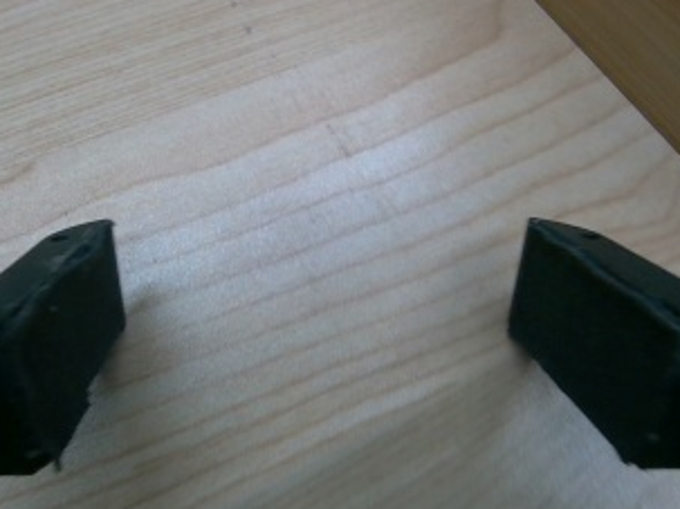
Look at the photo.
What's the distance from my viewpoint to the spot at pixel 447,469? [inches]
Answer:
That's 3.6 in.
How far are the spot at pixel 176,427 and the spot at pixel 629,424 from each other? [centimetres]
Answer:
About 7.3 cm apart.
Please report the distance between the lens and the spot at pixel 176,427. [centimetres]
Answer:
That's 8.8 cm.
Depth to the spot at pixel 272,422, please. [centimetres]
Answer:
Approximately 9.0 cm.
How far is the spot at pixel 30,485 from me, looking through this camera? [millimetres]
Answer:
Roughly 80 mm from the viewpoint.
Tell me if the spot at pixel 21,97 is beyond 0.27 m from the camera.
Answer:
No
